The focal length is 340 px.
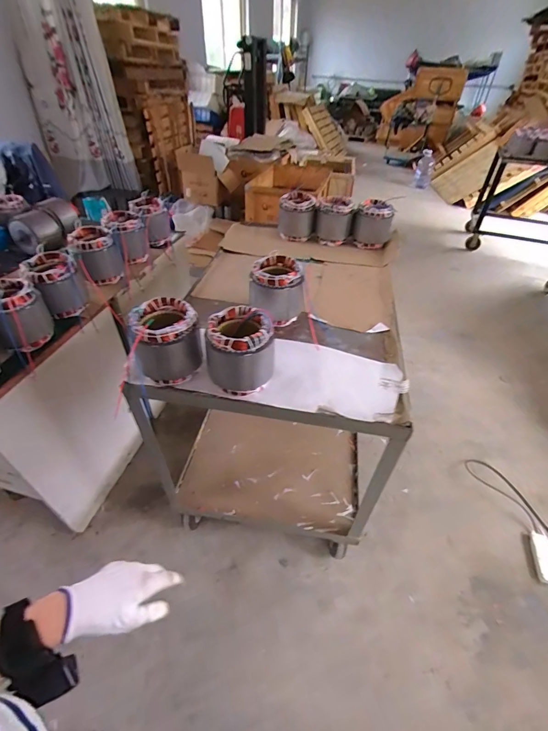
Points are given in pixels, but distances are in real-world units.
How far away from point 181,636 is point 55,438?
828mm

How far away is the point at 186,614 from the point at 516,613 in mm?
1198

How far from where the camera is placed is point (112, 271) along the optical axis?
52.24 inches

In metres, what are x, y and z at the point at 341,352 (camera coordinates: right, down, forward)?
(0.187, -0.035, 0.954)

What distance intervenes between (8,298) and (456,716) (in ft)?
5.795

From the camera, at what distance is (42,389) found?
1.159 meters

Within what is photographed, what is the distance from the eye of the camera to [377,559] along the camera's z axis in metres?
1.350

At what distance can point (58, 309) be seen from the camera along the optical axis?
1.109 metres

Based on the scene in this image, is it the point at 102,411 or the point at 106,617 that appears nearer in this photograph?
the point at 106,617

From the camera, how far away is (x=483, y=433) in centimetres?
188.6

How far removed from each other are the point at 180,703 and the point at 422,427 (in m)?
1.543

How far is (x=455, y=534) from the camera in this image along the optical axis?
1.404 m

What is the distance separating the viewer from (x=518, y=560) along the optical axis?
1.370 meters

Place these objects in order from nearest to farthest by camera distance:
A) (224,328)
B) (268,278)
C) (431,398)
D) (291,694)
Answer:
(224,328), (268,278), (291,694), (431,398)

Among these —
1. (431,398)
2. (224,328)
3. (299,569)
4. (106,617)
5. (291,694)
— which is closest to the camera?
(106,617)

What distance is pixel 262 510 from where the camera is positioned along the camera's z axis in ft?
4.158

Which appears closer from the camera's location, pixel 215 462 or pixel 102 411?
pixel 102 411

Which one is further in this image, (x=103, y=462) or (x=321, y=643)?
(x=103, y=462)

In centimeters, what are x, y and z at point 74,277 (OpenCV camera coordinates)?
(-62.5, -27.5, 107.2)

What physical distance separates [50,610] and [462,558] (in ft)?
4.868

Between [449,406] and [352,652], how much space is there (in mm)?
1371

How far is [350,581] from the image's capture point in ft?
4.234

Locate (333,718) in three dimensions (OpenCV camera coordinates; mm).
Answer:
(180, 1067, 1036)
